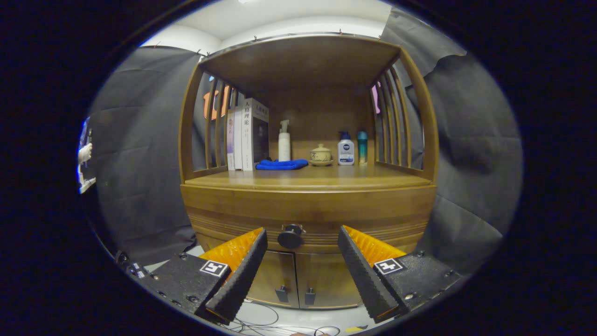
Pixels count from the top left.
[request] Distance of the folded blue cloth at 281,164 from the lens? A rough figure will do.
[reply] ~451 mm
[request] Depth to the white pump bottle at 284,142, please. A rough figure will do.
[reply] ~534 mm
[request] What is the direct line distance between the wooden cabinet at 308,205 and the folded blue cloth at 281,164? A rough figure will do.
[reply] ~246 mm
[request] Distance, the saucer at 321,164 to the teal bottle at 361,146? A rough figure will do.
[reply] ~182 mm
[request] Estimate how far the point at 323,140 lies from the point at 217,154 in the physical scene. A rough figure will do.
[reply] ~384 mm
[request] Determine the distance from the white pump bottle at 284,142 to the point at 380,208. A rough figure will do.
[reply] ~417 mm
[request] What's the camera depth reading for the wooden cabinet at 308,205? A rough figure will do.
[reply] ~231 mm
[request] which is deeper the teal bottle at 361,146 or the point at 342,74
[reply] The teal bottle at 361,146
